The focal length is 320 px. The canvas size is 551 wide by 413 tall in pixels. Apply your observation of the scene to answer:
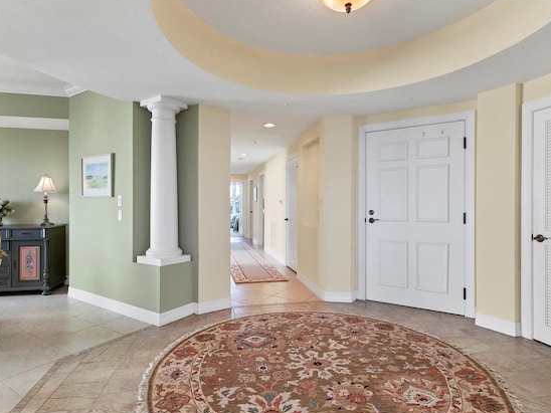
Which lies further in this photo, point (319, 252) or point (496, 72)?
point (319, 252)

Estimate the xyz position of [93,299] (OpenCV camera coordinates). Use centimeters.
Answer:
(-216, 111, 374)

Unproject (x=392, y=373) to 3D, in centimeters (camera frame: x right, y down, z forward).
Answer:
(82, 117, 226)

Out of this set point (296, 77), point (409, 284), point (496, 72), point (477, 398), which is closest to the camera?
point (477, 398)

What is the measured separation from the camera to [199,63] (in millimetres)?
2535

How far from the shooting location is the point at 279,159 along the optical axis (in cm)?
689

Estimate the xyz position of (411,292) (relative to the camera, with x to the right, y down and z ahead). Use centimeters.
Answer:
(159, 101, 378)

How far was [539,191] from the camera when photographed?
285cm

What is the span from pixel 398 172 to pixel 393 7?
1938 mm

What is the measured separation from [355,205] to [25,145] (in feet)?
15.7

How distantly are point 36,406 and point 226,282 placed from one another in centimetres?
207

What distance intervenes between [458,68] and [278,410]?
2817 millimetres

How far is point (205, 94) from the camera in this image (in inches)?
125

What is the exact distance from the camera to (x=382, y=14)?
2390mm

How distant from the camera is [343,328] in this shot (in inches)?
121

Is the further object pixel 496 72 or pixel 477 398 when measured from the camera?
pixel 496 72

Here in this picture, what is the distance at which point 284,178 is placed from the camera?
645 centimetres

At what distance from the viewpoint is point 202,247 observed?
11.6ft

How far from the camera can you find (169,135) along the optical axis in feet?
11.1

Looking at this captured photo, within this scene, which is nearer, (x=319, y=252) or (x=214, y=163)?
(x=214, y=163)

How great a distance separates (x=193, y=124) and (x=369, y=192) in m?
2.25

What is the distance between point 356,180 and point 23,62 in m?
3.41

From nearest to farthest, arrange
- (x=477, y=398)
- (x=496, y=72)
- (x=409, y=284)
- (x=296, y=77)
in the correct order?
(x=477, y=398)
(x=496, y=72)
(x=296, y=77)
(x=409, y=284)
